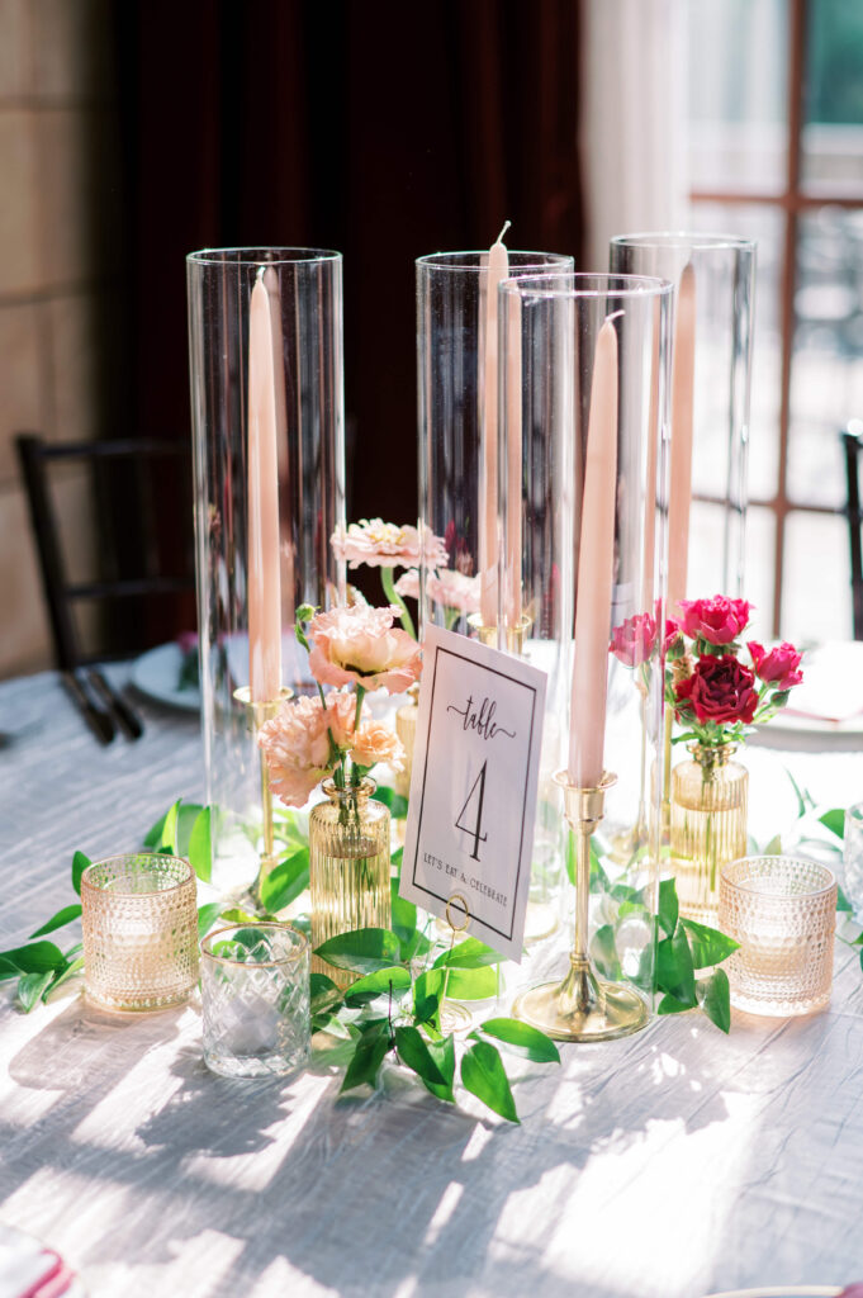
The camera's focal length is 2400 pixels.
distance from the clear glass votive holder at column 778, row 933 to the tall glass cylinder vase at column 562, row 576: 0.23 meters
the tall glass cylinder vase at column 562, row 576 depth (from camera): 1.29 meters
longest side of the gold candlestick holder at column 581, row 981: 0.13 meters
